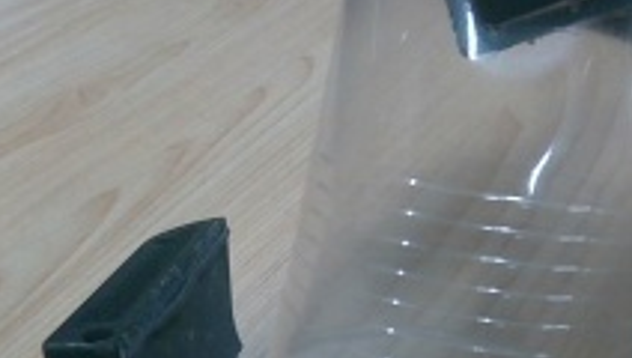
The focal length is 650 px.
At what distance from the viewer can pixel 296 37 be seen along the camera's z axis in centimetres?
33.3

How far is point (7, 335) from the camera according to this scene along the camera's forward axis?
19.8 cm

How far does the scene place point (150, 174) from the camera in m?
0.25

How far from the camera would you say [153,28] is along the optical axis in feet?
1.13

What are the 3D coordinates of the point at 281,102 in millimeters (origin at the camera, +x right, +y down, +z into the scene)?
(-14, -32, 288)

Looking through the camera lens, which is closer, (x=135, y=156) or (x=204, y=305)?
(x=204, y=305)

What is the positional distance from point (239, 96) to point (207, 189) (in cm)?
6.2

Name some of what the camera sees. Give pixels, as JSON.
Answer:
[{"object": "clear cup", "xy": [487, 290]}]

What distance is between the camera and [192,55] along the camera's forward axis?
32.3 centimetres

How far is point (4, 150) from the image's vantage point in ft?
0.89

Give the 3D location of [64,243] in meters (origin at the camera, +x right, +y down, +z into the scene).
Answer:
(-0.085, 0.022, 0.228)

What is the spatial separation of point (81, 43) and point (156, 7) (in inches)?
1.87

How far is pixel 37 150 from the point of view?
0.884ft

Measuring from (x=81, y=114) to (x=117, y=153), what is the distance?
3.4 cm

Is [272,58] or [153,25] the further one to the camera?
[153,25]

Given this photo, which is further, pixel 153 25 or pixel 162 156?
pixel 153 25

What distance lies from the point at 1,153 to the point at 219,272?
0.675ft

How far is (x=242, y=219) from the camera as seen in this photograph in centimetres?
23.2
